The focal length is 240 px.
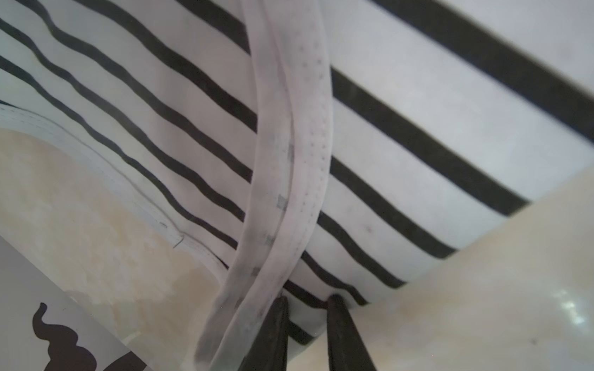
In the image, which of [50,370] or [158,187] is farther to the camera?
[50,370]

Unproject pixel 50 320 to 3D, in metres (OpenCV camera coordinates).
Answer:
(-0.283, 0.146, 0.286)

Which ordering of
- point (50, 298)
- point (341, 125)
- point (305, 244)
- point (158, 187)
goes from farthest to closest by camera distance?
point (50, 298) → point (158, 187) → point (305, 244) → point (341, 125)

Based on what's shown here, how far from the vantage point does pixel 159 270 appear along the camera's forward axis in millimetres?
146

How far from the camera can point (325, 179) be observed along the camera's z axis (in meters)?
0.070

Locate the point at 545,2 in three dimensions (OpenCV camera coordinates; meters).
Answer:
(0.041, -0.028, 0.037)

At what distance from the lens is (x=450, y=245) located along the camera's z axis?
65 mm

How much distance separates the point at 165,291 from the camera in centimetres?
15.6

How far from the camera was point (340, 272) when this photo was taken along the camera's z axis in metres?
0.083

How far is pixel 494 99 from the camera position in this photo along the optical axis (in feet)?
0.146

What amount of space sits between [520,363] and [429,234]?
5.8 cm

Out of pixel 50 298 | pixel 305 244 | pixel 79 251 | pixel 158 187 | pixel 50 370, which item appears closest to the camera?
pixel 305 244

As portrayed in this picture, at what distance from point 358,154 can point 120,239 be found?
0.155 meters

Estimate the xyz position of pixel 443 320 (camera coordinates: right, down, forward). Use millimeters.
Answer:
(51, 44, 82)

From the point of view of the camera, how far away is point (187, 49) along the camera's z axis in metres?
0.070

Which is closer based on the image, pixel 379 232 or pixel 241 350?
pixel 379 232

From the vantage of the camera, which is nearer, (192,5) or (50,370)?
(192,5)

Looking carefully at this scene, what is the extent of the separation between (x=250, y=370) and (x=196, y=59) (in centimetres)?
8.1

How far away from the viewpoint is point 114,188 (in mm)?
120

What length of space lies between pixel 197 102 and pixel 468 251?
9.3 centimetres

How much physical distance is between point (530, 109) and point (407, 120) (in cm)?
2.1

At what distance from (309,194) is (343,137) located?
20mm

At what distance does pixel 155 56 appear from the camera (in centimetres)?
7.6
